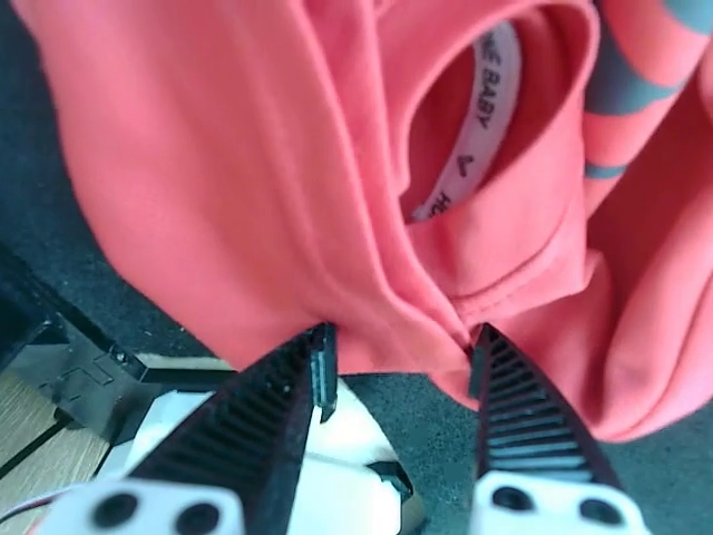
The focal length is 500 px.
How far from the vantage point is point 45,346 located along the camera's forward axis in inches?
6.23

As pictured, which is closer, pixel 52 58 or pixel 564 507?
pixel 564 507

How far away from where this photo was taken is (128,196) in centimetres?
12.7

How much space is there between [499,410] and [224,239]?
0.271 ft

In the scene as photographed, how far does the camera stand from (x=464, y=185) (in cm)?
11.8

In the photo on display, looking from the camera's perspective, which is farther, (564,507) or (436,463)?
(436,463)

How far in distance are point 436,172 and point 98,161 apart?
82 millimetres

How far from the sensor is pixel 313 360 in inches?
4.64

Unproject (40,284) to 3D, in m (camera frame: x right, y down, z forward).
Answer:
(-0.097, 0.005, 0.148)

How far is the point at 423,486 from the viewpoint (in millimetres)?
190

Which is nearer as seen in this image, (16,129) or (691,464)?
(16,129)

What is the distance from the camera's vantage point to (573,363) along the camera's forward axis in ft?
0.441

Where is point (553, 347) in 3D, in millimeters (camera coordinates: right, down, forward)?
(50, 22, 138)

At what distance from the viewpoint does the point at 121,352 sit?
0.529ft

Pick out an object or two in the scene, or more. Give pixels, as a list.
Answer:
- red shirt [224, 167]

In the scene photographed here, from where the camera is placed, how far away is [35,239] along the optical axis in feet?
0.464

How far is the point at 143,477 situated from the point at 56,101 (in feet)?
0.297
